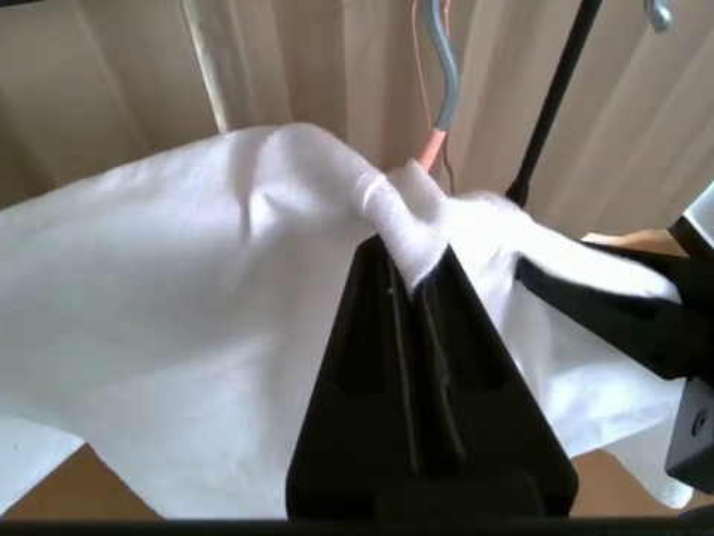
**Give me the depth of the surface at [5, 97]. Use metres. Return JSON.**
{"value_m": 0.642}

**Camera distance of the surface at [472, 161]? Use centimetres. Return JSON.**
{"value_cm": 114.2}

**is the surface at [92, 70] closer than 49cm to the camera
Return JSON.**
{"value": false}

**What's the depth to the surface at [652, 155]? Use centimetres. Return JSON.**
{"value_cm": 131.2}

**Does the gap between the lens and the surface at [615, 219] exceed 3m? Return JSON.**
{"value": false}

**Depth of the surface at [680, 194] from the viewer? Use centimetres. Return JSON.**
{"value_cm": 156.2}

